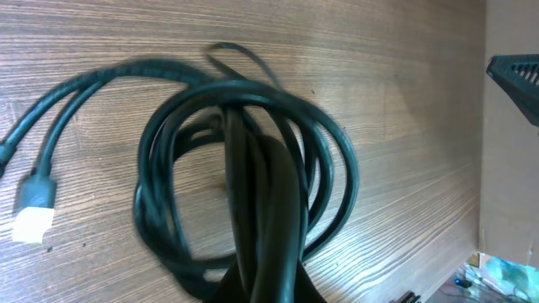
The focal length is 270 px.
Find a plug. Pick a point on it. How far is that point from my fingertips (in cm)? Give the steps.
Where the fingertips would meet: at (267, 248), depth ≈ 9.5 cm
Plug: at (32, 223), depth ≈ 21.1 cm
Ahead = object depth - fingertip depth = 21.1 - 9.5 = 11.6 cm
Right of the fingertips ≈ -18.4 cm
Down from the fingertips ≈ 2.2 cm
Distance = sqrt(ahead^2 + right^2 + down^2) = sqrt(11.6^2 + (-18.4)^2 + 2.2^2) = 21.9 cm
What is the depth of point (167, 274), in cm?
27.5
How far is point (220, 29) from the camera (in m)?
0.288
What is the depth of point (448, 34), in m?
0.589
